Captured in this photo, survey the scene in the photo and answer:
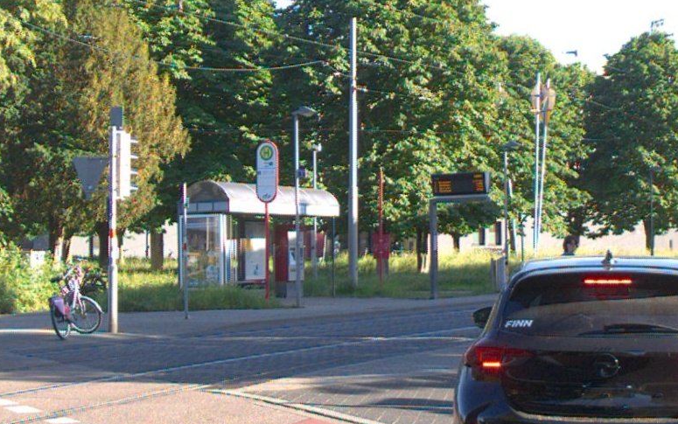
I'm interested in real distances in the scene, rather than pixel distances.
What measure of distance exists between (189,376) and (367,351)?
4.17 meters

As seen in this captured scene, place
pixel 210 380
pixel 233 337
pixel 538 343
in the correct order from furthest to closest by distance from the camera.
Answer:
pixel 233 337 → pixel 210 380 → pixel 538 343

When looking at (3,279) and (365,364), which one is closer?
(365,364)

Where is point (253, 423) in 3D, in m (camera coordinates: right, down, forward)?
(-0.75, 1.75, 12.22)

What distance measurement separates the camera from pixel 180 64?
5083 centimetres

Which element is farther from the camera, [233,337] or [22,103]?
[22,103]

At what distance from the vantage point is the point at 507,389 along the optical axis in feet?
23.9

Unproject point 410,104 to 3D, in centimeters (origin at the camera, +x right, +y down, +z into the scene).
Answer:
(257, -368, 5094)

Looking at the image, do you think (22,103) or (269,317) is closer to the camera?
(269,317)

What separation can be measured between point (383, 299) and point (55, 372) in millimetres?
20419

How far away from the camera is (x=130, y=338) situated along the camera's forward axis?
2321cm

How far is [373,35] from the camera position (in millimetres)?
50071

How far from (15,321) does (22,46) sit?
1296 centimetres

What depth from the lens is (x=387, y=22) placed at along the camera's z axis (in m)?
50.3

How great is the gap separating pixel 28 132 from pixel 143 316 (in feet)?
50.2

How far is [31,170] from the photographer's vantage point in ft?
137

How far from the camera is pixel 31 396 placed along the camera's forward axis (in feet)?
47.7

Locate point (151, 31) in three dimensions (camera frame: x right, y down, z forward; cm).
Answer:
(-669, -618, 5051)

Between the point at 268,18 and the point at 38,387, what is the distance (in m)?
45.7

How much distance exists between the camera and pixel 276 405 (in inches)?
533

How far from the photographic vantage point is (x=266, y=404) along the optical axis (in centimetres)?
1361

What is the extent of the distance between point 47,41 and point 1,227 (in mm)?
5278

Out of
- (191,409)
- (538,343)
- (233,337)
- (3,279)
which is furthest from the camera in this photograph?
(3,279)
